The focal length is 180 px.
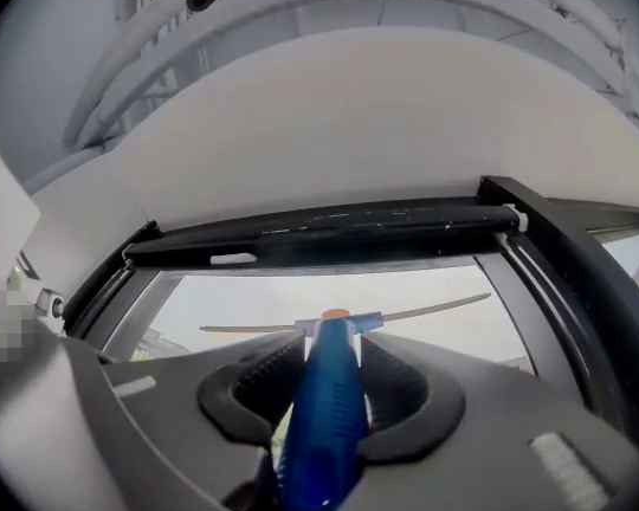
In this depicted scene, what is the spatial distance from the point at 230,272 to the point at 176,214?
0.327m

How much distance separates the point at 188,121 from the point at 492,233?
54.5cm

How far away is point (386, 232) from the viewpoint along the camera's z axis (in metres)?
0.199

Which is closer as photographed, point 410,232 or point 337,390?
point 337,390

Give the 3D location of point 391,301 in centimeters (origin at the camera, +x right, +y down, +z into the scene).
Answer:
(9.2, 6.0, 21.8)

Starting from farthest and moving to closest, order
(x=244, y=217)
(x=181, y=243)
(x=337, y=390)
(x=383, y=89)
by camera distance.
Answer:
(x=244, y=217) > (x=181, y=243) > (x=383, y=89) > (x=337, y=390)

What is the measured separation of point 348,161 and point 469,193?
0.825 feet

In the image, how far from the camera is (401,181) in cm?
28.8

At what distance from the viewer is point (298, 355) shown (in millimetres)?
97

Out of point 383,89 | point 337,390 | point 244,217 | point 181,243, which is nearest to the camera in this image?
point 337,390

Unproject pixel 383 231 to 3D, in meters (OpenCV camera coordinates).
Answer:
(0.076, -0.028, 0.199)

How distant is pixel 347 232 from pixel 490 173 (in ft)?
1.060

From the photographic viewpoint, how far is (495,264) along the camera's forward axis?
7.65 inches

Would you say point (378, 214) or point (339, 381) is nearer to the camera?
point (339, 381)

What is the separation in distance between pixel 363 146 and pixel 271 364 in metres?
0.312

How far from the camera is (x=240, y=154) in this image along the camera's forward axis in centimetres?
29.5

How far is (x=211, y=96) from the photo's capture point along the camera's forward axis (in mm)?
222

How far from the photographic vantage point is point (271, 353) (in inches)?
2.99

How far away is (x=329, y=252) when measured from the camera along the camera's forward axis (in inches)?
8.75

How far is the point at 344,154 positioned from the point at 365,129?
2.10 inches

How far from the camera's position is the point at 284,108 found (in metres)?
0.234

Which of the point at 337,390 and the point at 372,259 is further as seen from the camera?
the point at 372,259

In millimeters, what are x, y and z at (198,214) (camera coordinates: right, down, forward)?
(-312, -100, 405)
